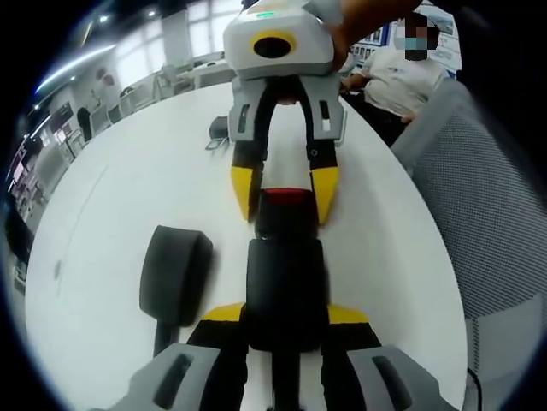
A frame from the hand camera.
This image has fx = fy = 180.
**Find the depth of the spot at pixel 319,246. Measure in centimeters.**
11.9 cm

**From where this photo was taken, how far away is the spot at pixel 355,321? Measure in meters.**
0.080 m

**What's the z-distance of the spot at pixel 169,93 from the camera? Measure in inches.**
88.3 in

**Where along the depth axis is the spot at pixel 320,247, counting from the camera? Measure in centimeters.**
12.0 cm

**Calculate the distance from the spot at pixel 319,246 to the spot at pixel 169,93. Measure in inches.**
149.2 in

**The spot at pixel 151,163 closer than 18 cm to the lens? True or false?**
false

